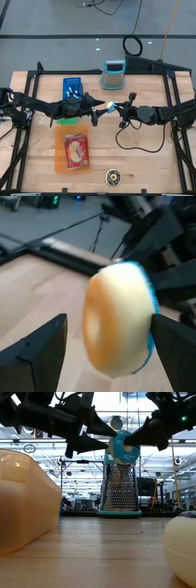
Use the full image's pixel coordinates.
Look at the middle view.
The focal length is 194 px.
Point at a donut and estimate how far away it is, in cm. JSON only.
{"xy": [120, 317], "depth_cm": 10.5}
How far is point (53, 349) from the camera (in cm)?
7.9
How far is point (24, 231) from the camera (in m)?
3.092
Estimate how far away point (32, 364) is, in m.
0.059
